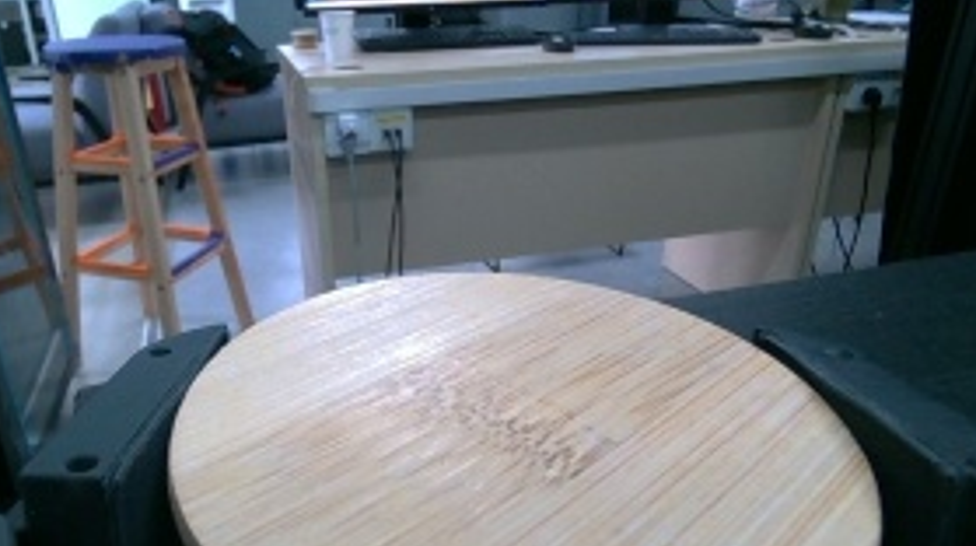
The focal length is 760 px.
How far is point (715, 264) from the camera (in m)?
2.135
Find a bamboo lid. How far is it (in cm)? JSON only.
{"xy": [519, 484], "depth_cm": 7.1}
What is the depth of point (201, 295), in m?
2.325
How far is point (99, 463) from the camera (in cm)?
7.0
